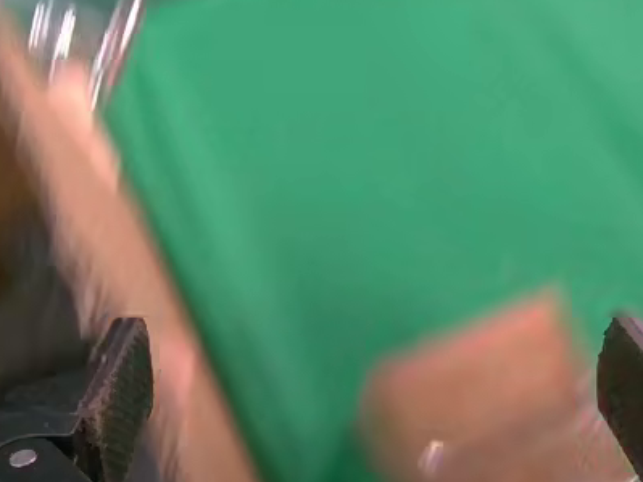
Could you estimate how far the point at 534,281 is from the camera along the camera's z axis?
41.1 centimetres

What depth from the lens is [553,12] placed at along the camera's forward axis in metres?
0.452

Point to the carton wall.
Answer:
(95, 324)

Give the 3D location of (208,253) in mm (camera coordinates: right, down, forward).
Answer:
(-66, 8, 412)

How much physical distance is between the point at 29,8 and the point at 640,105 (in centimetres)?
38.3

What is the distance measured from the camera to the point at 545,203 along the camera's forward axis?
16.64 inches

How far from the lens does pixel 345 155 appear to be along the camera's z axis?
428mm

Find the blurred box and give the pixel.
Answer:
[498, 453]

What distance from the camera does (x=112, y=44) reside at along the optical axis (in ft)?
1.455

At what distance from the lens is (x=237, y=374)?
15.58 inches

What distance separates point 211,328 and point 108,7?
21.2 centimetres

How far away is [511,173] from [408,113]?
0.072 m

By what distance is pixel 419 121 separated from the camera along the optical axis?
43.4 centimetres

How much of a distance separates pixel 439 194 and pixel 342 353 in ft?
0.367

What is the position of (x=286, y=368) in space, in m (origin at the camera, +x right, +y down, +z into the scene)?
(-0.020, 0.073, 0.397)

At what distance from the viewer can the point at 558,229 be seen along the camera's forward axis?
41.9 centimetres
